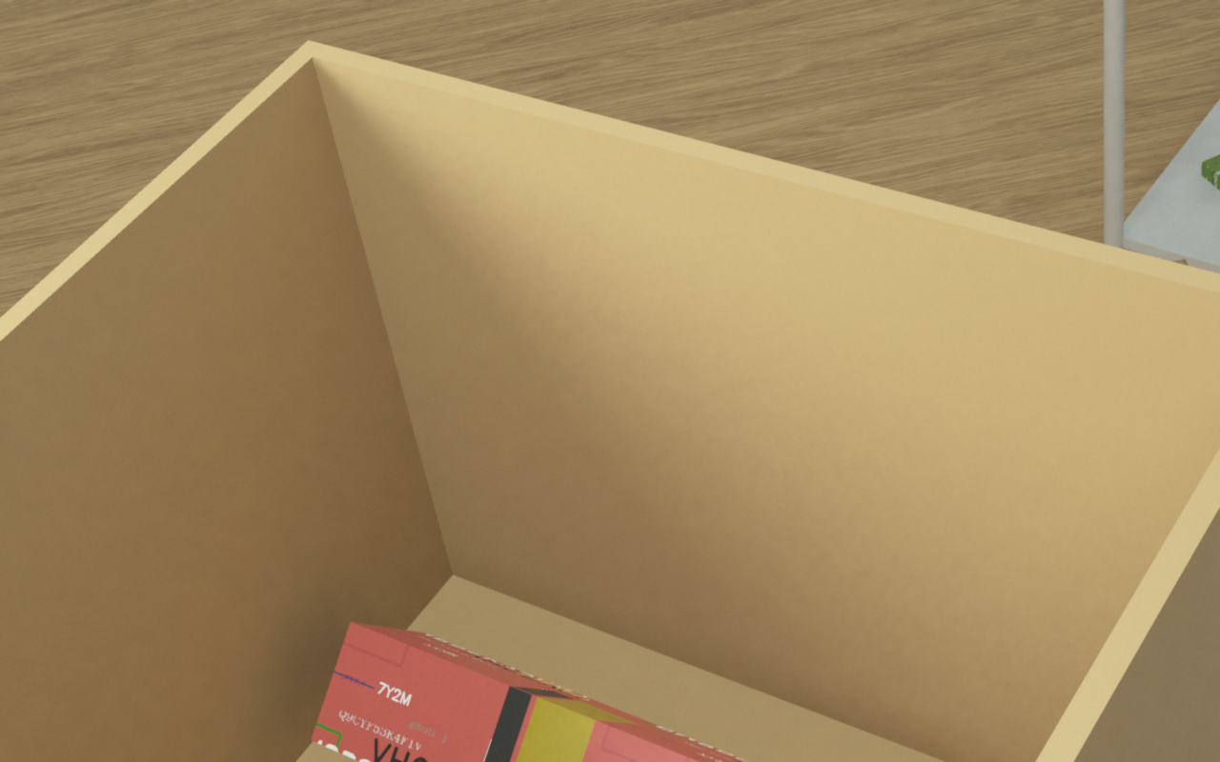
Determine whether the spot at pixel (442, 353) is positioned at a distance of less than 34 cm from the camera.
No
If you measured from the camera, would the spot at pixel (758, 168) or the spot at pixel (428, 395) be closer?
The spot at pixel (758, 168)
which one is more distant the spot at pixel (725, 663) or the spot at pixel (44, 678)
The spot at pixel (725, 663)
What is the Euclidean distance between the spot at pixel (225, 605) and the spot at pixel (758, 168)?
22.1 cm
